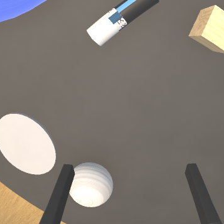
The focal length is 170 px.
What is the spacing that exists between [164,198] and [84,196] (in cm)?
14.2

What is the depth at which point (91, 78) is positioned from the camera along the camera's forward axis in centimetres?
18.0

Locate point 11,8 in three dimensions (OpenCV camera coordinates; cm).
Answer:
(-10.6, -10.4, 13.7)

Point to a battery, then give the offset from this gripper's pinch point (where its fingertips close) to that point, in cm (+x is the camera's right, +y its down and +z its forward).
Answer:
(118, 19), offset (-0.6, -11.6, 3.6)

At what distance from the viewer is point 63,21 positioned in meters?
0.158

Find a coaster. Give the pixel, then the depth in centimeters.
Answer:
[25, 143], 21.6 centimeters

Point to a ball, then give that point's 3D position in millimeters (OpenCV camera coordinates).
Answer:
(91, 185), at (-24, 79, 177)

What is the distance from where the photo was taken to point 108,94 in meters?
0.186

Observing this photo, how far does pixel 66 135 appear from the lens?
21.0 cm

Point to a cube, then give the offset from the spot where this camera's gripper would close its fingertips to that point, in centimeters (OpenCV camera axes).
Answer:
(215, 29), offset (7.7, -10.8, 1.9)

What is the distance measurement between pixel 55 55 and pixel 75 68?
27 mm

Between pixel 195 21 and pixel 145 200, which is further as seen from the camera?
pixel 145 200

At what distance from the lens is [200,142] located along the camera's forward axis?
201 millimetres

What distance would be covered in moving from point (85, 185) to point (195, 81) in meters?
0.165

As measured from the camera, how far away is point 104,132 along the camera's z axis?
20.4 centimetres

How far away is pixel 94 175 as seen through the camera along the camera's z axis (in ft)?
0.603

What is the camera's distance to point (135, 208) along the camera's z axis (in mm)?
259

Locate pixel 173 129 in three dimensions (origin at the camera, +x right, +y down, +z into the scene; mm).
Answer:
(73, 21, 196)

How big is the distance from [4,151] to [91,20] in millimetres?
219
